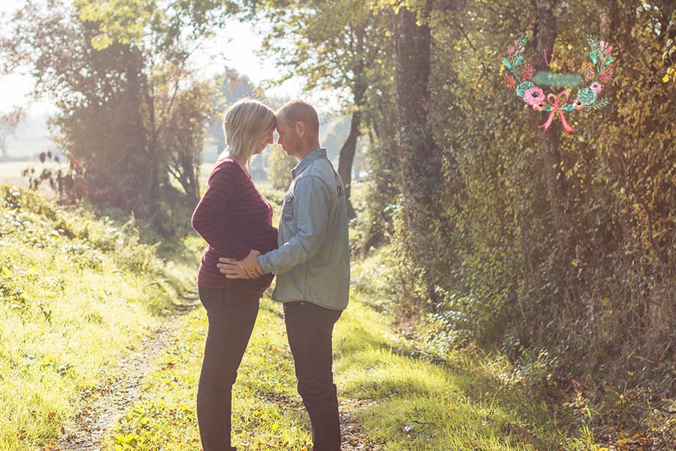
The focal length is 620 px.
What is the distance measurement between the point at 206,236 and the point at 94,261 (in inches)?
350

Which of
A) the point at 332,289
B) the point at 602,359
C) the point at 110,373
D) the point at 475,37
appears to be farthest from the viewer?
the point at 475,37

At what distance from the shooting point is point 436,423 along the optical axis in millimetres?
5242

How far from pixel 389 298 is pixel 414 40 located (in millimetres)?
4658

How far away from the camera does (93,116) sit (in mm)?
24500

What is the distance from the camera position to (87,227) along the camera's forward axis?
14.5 meters

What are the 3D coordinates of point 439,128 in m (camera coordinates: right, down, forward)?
(1.63, -1.56, 10.08)

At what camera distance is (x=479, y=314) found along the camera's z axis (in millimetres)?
7828

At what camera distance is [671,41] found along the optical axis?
4773mm

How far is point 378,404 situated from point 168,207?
21648 mm

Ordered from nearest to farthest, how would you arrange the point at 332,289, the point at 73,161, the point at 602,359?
the point at 332,289 → the point at 602,359 → the point at 73,161

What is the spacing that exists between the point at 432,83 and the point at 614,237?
5181 millimetres

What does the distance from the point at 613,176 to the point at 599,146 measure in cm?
30

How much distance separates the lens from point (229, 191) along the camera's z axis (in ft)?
12.6

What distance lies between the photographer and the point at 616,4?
5.52m

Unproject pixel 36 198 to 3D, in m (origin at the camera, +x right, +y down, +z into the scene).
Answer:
(-6.95, -0.63, 14.37)

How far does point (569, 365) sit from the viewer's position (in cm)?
602

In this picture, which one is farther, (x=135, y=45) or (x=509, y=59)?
(x=135, y=45)

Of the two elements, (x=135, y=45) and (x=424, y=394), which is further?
(x=135, y=45)

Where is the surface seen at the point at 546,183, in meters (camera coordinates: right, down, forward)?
(2.31, -0.46, 6.91)

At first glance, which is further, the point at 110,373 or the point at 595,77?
the point at 110,373

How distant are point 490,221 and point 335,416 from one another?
4.56 metres

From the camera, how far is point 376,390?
6.48 meters
